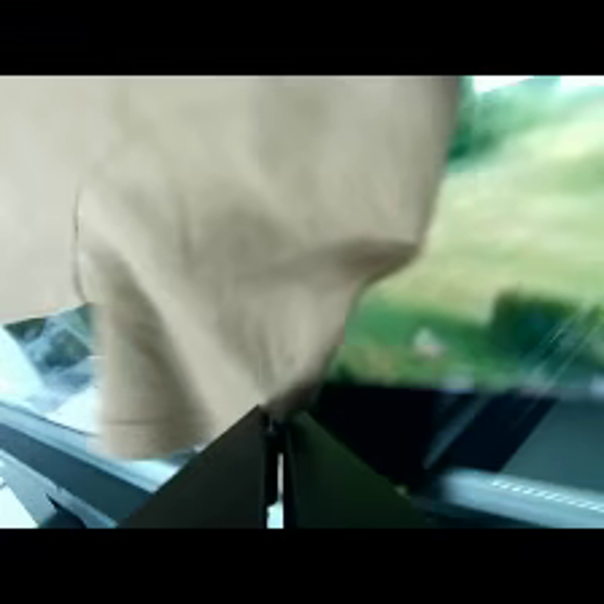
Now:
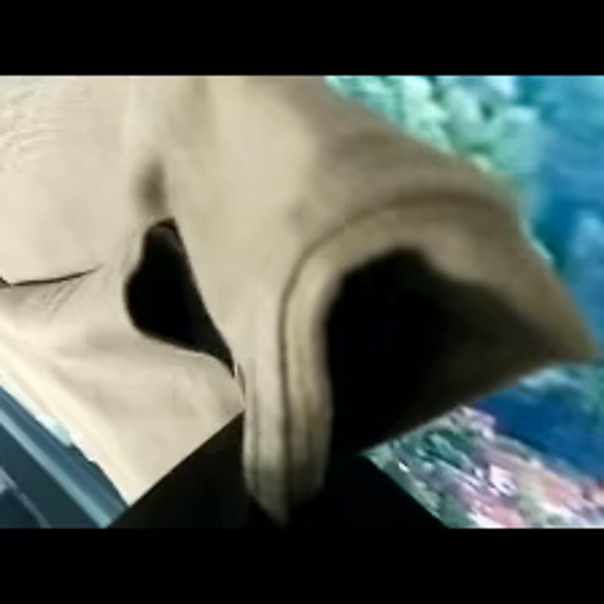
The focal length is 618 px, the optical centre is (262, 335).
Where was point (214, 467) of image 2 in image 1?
on the gripper
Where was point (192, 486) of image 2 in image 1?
on the gripper
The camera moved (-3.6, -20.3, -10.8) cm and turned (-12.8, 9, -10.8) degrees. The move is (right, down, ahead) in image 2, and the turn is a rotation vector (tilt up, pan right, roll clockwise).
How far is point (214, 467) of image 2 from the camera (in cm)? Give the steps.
In image 1: it moves with the camera, so can't triangulate
Depth ≈ 11.8 cm
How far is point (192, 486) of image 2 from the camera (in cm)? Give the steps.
In image 1: it moves with the camera, so can't triangulate
Depth ≈ 11.2 cm
